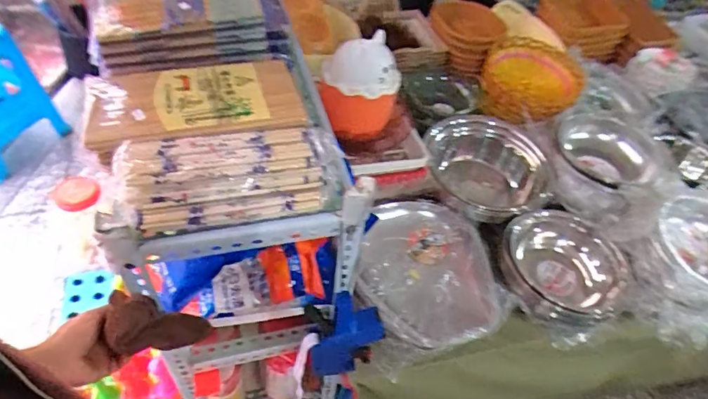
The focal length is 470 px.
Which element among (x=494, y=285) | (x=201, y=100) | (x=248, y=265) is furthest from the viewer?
(x=494, y=285)

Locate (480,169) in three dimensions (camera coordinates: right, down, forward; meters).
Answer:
(0.338, -0.080, 1.257)

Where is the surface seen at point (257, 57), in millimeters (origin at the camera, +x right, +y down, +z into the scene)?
(-148, -218, 724)

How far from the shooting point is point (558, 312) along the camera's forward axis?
0.96 meters

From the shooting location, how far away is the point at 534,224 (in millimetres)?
1073

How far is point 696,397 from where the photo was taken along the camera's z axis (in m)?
1.40

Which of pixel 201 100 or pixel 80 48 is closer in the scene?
pixel 201 100

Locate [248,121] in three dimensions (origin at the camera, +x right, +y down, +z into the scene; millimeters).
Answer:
(-140, -104, 630)

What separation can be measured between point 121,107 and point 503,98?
1.02m

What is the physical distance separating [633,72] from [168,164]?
1531 millimetres

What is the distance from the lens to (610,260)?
96.6cm

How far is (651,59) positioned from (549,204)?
879 mm

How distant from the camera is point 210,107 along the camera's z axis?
0.64 meters

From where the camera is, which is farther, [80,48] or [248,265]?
[80,48]

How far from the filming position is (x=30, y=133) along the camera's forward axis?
1.80 metres

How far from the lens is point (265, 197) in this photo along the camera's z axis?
0.58 metres

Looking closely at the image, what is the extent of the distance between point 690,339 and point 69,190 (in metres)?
1.57

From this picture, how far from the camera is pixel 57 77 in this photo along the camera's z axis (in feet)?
6.81

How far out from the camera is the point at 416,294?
0.96 meters

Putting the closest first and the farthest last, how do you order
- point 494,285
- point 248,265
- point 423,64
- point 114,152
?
point 114,152 → point 248,265 → point 494,285 → point 423,64

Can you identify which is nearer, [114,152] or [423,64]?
[114,152]

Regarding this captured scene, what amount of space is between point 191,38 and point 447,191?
651mm

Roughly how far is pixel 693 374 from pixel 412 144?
1.11 metres
